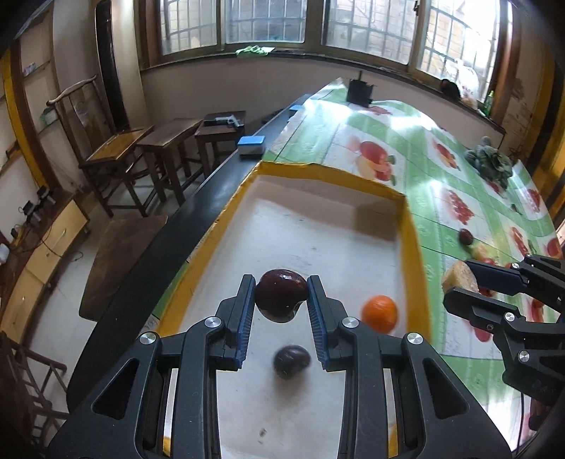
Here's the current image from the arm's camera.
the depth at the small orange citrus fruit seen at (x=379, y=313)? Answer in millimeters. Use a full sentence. Seen from the camera, the small orange citrus fruit seen at (x=379, y=313) lies at a depth of 149 mm.
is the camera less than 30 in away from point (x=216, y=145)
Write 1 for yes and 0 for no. 0
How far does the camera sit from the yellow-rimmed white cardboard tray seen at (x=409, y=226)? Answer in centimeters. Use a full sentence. Seen from the camera, the yellow-rimmed white cardboard tray seen at (x=409, y=226) lies at a depth of 20.2 cm.
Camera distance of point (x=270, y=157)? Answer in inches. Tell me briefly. Point (x=270, y=157) lies at roughly 11.4 in from the camera.
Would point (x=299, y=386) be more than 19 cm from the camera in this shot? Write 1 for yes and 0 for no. 0
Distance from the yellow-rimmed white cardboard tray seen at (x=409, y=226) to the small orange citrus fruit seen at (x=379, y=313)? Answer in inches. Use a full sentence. The small orange citrus fruit seen at (x=379, y=313) and the yellow-rimmed white cardboard tray seen at (x=409, y=226) sit about 4.2 in from each other.
